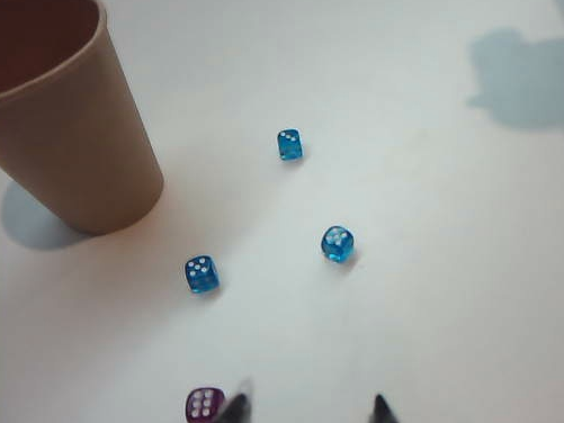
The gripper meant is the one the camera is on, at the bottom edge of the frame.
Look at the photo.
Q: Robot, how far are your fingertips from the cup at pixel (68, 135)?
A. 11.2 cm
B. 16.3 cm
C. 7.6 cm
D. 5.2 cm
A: B
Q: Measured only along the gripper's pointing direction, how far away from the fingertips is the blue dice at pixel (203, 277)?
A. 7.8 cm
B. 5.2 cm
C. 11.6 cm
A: C
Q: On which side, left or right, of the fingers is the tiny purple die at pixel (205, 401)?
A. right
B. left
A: B
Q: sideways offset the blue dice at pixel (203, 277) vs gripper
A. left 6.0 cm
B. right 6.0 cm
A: A
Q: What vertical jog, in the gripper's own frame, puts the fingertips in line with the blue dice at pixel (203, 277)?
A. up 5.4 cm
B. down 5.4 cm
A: B
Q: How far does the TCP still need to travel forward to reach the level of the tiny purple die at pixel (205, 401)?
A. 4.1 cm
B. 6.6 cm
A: B
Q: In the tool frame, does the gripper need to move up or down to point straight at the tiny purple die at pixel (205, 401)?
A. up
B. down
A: B
